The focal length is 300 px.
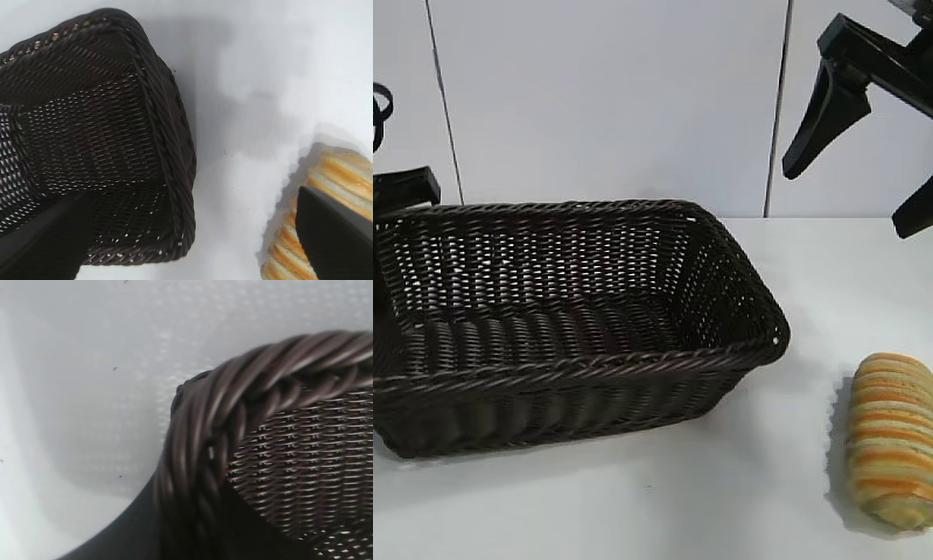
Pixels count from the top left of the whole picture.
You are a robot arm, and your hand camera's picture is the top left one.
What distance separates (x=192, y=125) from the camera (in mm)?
345

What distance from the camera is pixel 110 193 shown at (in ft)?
1.197

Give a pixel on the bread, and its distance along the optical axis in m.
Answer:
(347, 185), 0.247 m

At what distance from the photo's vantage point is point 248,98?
1.037ft

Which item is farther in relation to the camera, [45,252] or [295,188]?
[295,188]

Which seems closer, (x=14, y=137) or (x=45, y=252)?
(x=45, y=252)

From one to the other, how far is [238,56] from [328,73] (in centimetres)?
9.1

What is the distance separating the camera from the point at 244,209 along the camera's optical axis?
0.321 metres

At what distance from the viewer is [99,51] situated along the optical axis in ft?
0.895

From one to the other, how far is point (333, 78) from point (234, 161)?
4.92 inches

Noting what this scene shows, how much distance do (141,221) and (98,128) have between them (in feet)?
0.481

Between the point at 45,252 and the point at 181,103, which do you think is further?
the point at 181,103

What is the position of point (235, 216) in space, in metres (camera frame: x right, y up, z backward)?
(0.051, -0.090, -0.326)

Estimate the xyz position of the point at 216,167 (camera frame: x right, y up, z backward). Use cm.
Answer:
(3.1, -3.8, -33.3)

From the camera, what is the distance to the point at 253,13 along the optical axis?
12.23 inches

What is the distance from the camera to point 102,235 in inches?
11.21

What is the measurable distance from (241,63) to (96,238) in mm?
226

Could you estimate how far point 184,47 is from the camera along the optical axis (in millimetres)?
346
